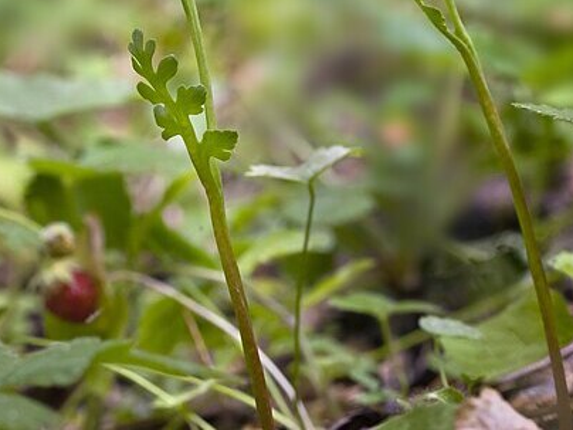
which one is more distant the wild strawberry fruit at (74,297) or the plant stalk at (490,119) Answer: the wild strawberry fruit
